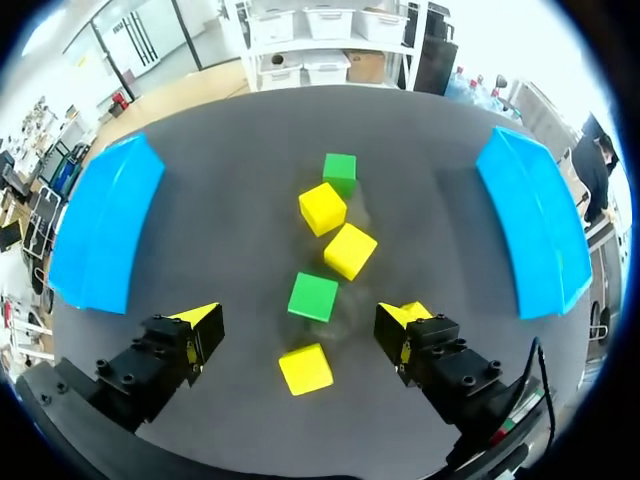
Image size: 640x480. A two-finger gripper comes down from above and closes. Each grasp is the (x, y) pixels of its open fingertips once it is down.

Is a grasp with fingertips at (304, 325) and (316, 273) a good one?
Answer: Yes

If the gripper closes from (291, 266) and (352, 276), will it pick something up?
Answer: No

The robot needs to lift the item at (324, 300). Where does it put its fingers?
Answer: [[284, 291], [346, 308]]

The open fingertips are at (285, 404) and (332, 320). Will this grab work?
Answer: No

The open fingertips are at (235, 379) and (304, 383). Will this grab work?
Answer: No

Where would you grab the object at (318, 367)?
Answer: [[276, 375], [341, 353]]

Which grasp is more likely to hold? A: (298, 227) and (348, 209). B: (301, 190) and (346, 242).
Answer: A

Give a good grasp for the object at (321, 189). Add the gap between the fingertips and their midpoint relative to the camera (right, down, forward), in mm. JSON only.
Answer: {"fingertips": [[297, 228], [347, 202]], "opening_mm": 52, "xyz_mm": [13, -17, 188]}

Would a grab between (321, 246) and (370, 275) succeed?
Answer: Yes

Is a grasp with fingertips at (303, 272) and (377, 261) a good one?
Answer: No

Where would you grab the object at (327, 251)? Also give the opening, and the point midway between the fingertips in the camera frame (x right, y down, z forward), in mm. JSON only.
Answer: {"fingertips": [[323, 240], [373, 274]], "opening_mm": 50, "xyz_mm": [33, 19, 170]}

